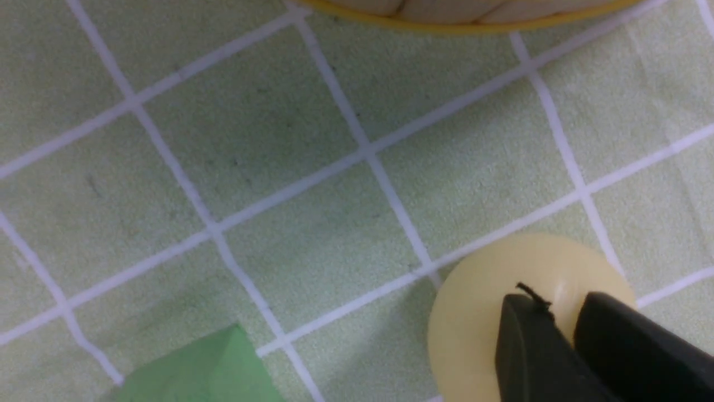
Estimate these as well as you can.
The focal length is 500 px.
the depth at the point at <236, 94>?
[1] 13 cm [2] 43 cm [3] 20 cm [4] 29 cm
[1]
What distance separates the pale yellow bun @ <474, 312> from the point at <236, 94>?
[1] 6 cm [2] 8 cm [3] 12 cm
[2]
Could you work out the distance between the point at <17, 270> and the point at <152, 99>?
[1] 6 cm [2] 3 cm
[1]
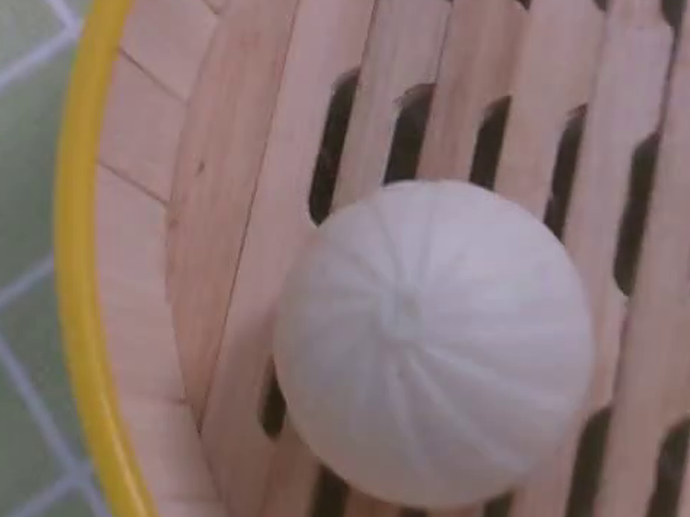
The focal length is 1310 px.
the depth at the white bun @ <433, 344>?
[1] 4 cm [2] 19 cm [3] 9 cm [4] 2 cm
[2]
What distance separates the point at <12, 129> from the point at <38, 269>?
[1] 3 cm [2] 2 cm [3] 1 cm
[1]
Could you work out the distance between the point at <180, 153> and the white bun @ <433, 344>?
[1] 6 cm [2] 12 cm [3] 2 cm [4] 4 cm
[1]
